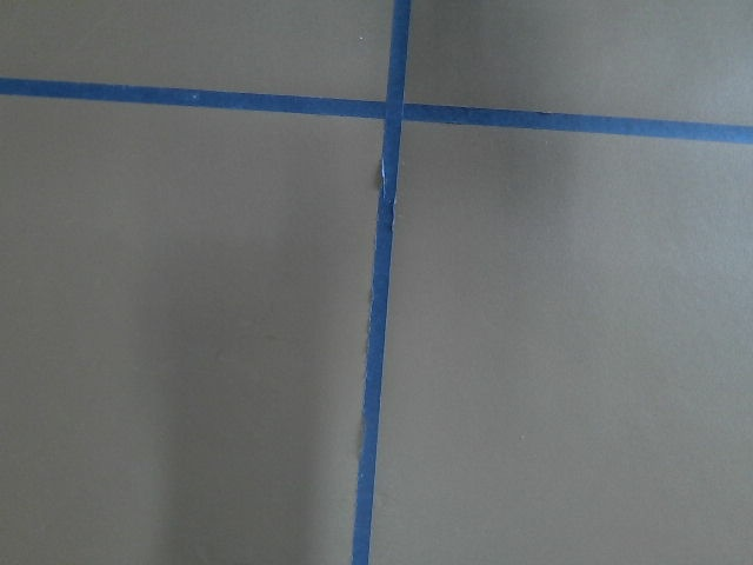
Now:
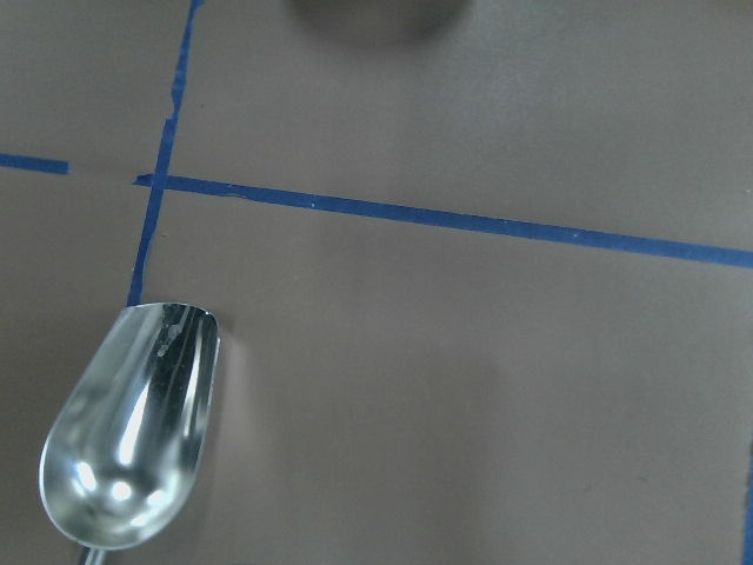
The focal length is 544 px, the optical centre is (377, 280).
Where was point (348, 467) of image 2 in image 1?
out of view
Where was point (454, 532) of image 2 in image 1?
[94, 411]
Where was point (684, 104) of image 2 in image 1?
out of view
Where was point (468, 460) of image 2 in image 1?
[103, 338]
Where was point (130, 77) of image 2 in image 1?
out of view
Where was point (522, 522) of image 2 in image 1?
[160, 392]
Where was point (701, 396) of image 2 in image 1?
[324, 249]
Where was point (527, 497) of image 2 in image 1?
[163, 367]
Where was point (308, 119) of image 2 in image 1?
out of view
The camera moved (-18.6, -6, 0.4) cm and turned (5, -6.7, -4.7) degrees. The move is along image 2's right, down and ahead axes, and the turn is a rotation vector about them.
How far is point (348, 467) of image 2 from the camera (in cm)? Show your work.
Same point in image 1: out of view, so can't triangulate
Depth by eye ≈ 34.8 cm
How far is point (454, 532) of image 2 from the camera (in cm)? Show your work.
Same point in image 1: (94, 411)
Lens distortion: small
Corrected for the turn = (94, 411) rotated by (-5, 6.7, 4.7) degrees = (154, 433)
Disparity in x = 154 - 454 = -300 px
Pixels from centre = 154 - 377 = -223 px
Depth = (focal length × move right - pixels from centre × move ahead) / disparity = (544 × (-18.6) - (-223) × 0.4) / (-300) = (-10118.4 - (-89.2)) / (-300) = -10029.2 / (-300) = 33.4 cm
